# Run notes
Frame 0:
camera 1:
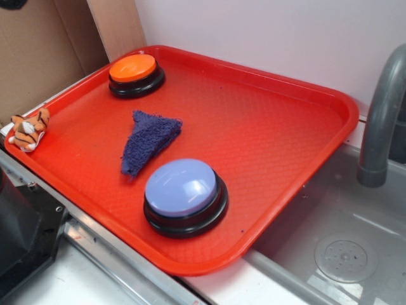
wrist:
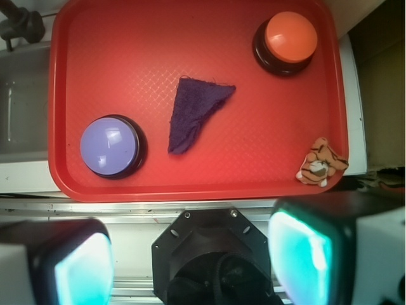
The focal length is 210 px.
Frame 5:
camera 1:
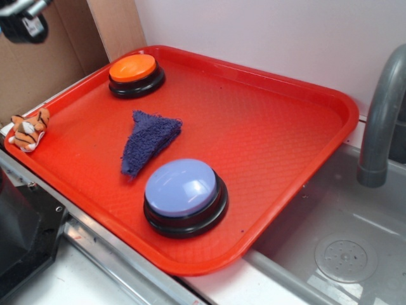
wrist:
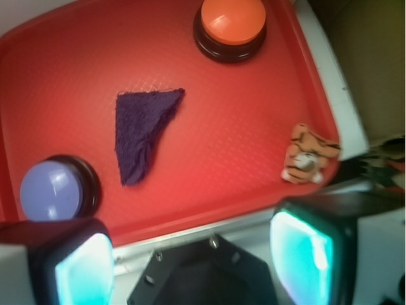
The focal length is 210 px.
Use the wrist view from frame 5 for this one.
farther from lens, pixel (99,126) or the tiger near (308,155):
pixel (99,126)
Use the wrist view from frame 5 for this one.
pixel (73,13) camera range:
10 inches
